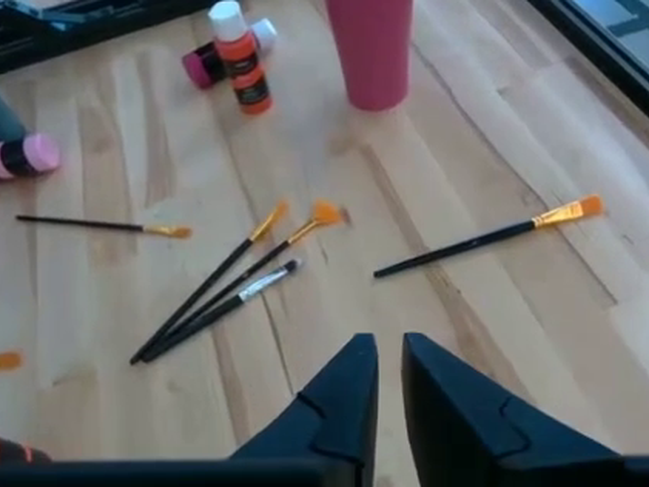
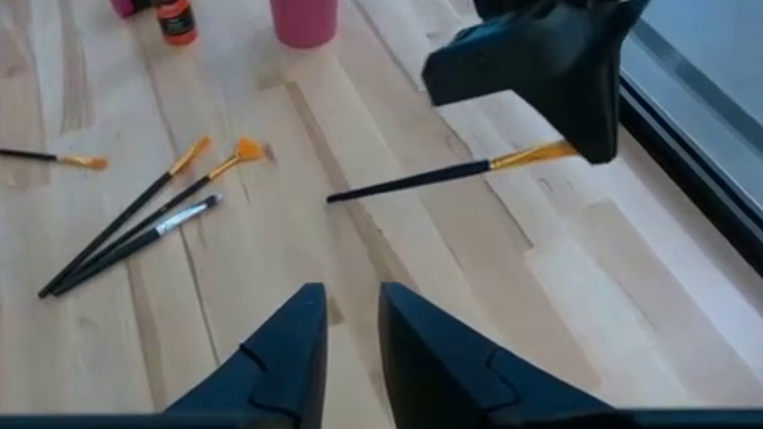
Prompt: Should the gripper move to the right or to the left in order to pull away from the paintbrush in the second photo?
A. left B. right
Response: B.

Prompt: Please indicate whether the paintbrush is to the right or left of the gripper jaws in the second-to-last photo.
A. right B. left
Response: A.

